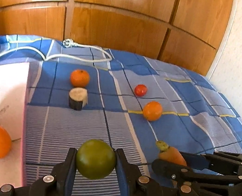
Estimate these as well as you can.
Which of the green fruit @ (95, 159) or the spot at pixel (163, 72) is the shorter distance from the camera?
That would be the green fruit @ (95, 159).

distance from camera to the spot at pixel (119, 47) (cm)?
Somewhere near 51.6 cm.

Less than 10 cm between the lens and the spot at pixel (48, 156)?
no

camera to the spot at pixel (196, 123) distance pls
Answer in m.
Looks like 0.292 m.

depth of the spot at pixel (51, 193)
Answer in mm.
56 mm.

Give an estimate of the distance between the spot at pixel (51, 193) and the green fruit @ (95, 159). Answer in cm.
Around 4.3 cm, point to point.

